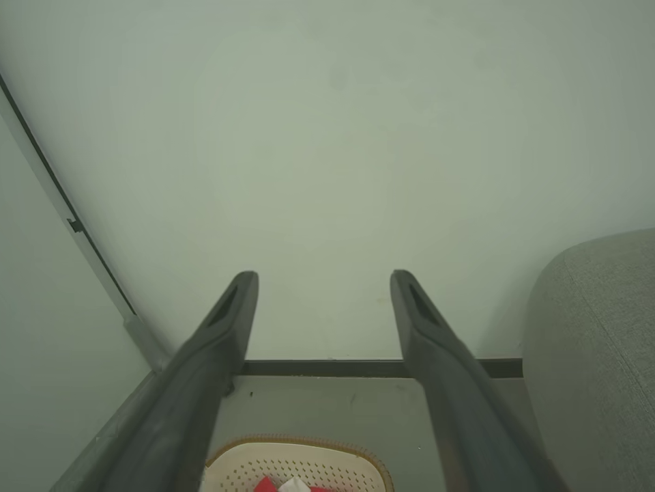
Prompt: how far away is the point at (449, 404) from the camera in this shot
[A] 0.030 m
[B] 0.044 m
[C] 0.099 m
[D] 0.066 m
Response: D

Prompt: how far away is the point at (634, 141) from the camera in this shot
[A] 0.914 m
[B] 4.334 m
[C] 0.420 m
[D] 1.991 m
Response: C

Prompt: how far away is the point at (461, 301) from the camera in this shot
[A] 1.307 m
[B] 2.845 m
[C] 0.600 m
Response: C

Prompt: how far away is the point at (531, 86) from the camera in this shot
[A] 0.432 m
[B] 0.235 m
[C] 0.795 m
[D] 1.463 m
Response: A

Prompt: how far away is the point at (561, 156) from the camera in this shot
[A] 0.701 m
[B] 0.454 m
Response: B

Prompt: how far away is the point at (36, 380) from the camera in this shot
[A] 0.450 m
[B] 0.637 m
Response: B

